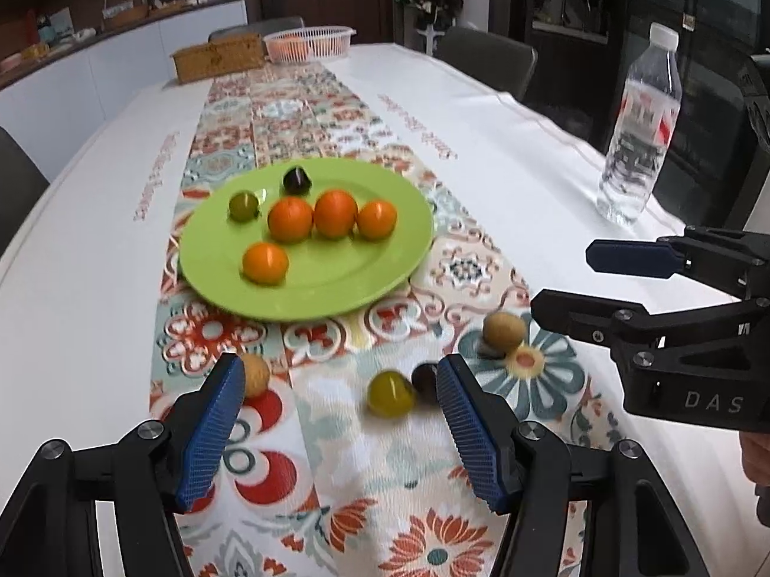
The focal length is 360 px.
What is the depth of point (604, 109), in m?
1.079
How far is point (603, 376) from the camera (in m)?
0.195
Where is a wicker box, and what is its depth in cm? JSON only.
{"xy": [241, 53], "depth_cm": 84.5}
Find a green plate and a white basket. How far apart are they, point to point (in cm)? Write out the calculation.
Green plate: pixel (333, 276), depth: about 27.5 cm
White basket: pixel (300, 45), depth: about 82.4 cm
Difference across the image: about 59.7 cm
Depth difference = 82.4 - 27.5 = 54.9 cm
Total distance = sqrt(difference across the image^2 + depth difference^2) = sqrt(59.7^2 + 54.9^2) = 81.1 cm
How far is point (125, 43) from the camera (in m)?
1.377
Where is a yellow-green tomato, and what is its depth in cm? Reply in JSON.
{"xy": [392, 396], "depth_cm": 18.3}
